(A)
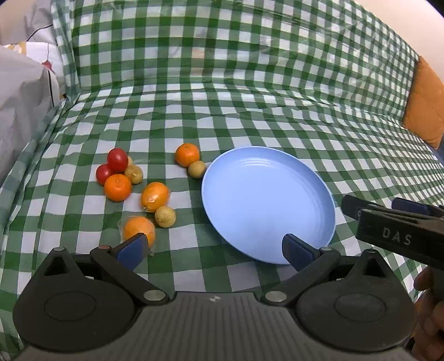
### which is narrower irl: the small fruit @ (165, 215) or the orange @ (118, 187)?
small fruit

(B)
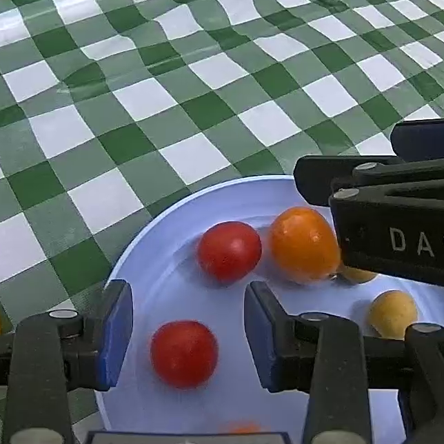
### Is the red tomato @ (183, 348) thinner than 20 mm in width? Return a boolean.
False

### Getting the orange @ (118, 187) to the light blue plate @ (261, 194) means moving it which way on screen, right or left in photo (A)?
right

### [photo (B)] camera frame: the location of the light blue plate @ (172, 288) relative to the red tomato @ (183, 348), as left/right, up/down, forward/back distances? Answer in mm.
left 6 / up 18 / forward 39

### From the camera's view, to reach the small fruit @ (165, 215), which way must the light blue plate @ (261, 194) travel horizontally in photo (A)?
left

